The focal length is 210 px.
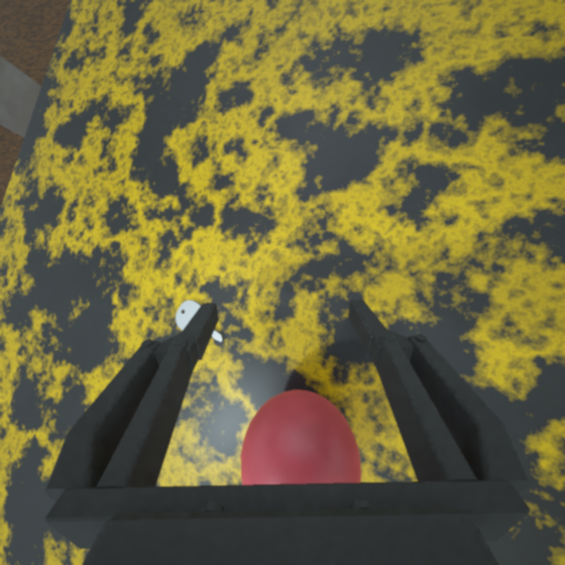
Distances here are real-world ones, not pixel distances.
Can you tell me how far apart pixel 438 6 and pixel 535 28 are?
0.221 ft

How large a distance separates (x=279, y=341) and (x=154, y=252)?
0.487 ft

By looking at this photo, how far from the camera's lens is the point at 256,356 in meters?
0.171

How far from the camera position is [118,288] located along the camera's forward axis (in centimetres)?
21.5

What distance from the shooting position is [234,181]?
19.3 cm

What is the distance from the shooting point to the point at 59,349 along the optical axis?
0.226 m

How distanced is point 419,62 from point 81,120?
358 mm

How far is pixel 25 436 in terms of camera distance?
22.6 centimetres

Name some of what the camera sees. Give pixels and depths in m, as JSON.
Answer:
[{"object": "ball", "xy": [300, 443], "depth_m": 0.100}, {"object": "key", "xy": [188, 314], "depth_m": 0.187}]

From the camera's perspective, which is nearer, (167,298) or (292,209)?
(292,209)

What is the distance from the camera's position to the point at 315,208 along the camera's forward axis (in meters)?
0.171

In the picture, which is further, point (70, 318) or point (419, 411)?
point (70, 318)

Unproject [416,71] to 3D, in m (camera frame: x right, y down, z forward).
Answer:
(0.101, -0.160, 0.162)

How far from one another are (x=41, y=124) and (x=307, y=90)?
1.133ft

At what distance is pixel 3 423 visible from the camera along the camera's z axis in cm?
23.6

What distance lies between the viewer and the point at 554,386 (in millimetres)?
124

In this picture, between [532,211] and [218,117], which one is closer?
[532,211]

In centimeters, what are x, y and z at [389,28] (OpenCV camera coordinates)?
(8.6, -20.3, 17.1)
